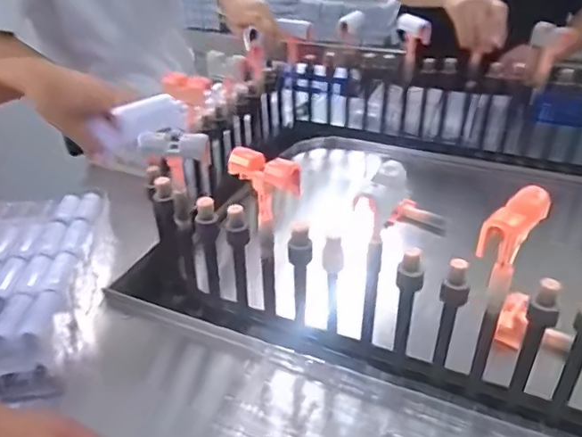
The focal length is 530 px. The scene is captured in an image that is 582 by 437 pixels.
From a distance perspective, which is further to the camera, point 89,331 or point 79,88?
point 89,331

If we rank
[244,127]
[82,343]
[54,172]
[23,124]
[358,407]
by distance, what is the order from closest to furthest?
[358,407] < [82,343] < [244,127] < [23,124] < [54,172]

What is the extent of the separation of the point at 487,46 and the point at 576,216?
0.356 meters

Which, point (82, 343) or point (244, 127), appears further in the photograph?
point (244, 127)

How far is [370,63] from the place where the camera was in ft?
3.411

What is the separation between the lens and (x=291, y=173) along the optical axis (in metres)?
0.489

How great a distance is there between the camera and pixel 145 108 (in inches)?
25.28

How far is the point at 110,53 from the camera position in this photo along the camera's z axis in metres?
1.181

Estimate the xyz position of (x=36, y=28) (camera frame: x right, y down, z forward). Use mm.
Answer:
(-510, -382, 1041)

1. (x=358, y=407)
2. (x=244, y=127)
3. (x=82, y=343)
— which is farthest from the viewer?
(x=244, y=127)

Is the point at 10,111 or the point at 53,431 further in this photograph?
the point at 10,111

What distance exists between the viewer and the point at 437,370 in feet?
1.779

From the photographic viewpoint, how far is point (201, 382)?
0.586 metres

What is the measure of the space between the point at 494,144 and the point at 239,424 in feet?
2.442

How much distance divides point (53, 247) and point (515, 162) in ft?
2.712

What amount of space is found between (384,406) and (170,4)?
1.030 m

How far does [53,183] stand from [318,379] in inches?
34.27

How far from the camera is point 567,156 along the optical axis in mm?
976

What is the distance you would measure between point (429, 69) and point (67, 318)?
76.3 cm

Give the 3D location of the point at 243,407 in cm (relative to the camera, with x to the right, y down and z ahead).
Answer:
(-5.0, 20.0, 55.7)

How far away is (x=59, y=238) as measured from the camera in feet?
2.344

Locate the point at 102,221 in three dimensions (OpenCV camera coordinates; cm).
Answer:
(-28.3, 0.5, 77.9)

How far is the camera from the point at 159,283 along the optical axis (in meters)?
0.721
